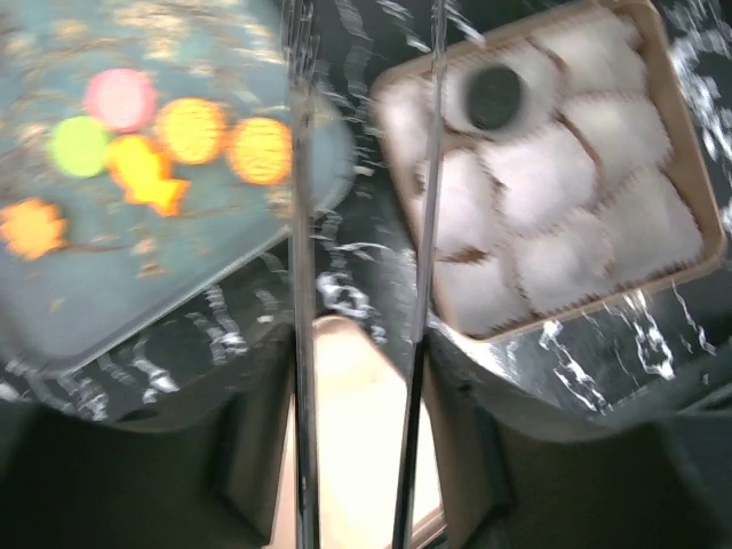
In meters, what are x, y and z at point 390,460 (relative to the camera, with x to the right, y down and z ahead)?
(0.018, 0.141, 0.346)

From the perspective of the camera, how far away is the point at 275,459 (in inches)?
4.46

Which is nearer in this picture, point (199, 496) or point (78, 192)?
point (199, 496)

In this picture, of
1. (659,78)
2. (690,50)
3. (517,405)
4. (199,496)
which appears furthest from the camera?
(690,50)

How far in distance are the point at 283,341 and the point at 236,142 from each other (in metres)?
0.240

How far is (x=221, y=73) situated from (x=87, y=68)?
0.101m

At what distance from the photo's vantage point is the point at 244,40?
0.329 meters

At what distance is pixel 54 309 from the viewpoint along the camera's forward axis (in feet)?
1.125

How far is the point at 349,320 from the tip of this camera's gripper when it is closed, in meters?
0.193

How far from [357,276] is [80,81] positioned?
0.833 ft

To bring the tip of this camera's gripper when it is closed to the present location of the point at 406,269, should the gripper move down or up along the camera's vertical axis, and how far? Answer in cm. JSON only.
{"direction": "up", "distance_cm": 2.6}

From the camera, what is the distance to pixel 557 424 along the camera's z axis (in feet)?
0.229

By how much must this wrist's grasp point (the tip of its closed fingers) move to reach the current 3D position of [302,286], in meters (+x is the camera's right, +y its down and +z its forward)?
(-0.048, -0.013, 0.193)

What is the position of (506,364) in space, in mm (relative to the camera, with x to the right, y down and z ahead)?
(107, 66, 343)

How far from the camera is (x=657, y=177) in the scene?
0.314 m

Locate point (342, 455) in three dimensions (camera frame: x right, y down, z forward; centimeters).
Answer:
(-2.0, 13.8, 34.7)

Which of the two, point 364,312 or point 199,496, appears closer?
point 199,496

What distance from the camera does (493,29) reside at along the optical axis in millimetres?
330

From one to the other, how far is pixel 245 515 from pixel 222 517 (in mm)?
14

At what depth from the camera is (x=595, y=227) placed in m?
0.310

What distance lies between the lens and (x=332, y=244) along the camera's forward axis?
0.341 m

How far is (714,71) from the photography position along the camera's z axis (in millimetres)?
329

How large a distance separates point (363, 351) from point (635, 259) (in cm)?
20.8

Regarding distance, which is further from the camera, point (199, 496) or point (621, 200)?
point (621, 200)

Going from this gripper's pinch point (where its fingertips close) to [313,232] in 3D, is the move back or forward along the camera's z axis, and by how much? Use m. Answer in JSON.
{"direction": "forward", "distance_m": 0.191}

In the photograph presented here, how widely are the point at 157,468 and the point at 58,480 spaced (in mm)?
12

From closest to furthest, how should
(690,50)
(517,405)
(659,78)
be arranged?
1. (517,405)
2. (659,78)
3. (690,50)
